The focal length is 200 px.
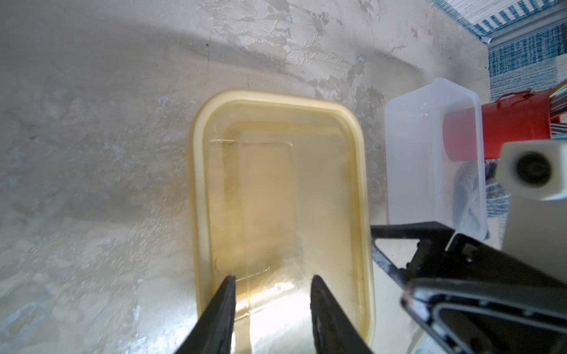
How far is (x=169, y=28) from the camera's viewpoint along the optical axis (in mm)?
149

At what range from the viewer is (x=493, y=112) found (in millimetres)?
317

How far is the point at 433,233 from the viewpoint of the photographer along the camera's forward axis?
16.5 centimetres

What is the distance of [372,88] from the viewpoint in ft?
0.867

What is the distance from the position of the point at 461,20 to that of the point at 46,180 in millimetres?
701

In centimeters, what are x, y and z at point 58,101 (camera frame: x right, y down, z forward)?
(-12.9, -3.9, 11.8)

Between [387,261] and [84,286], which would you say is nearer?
[84,286]

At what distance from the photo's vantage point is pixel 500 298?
9.6 cm

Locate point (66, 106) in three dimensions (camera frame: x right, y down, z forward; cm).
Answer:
(-12.6, -3.7, 12.0)

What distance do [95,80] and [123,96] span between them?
0.053 ft

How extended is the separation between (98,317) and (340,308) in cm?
14.9

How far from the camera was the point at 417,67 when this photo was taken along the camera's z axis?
32.3cm

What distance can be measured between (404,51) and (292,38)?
215 millimetres

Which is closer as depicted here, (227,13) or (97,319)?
(97,319)

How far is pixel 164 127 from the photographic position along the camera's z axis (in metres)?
0.145

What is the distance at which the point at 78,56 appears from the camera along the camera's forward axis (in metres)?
0.123

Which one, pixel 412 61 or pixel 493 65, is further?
pixel 493 65
